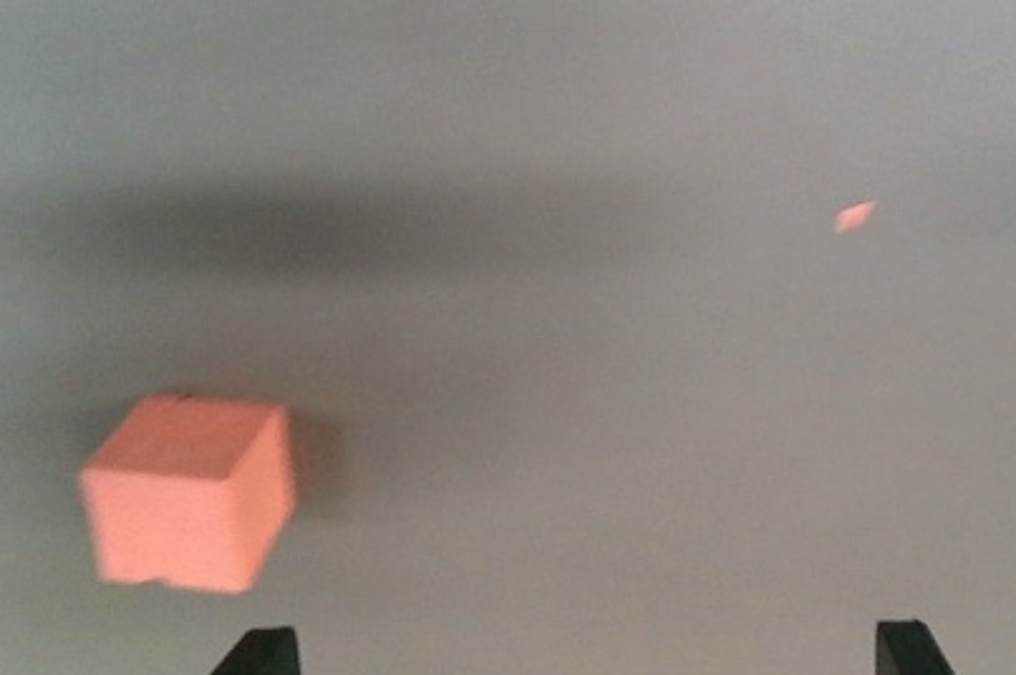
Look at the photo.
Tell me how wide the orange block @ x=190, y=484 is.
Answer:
roughly 9.4 cm
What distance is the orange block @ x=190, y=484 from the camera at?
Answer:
roughly 40.6 cm
